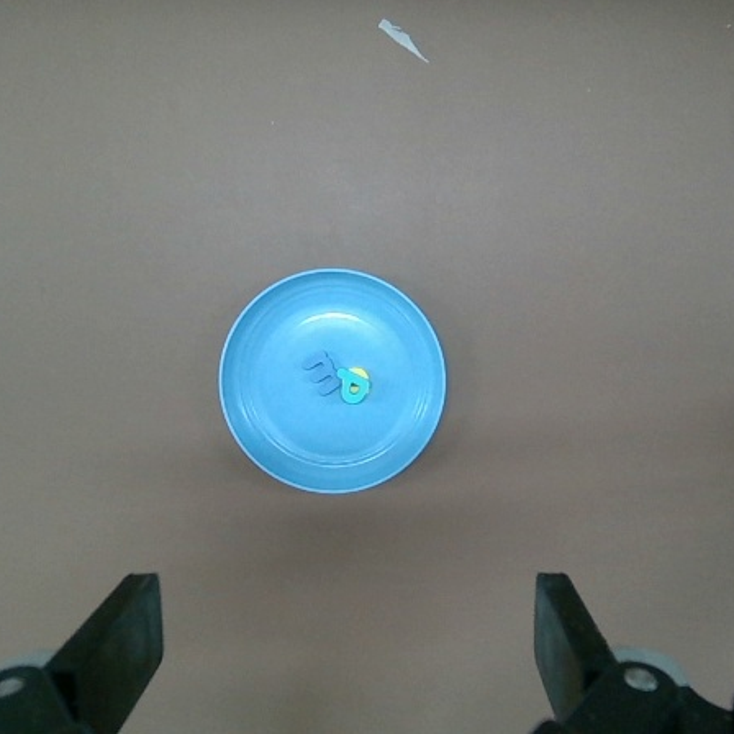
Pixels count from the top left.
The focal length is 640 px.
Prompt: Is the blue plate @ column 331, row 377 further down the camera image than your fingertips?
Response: No

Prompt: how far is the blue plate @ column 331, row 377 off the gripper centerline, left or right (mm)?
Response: 43 millimeters left

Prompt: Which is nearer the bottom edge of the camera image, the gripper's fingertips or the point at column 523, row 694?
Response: The point at column 523, row 694

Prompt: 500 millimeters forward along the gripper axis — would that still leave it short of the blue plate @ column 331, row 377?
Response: No

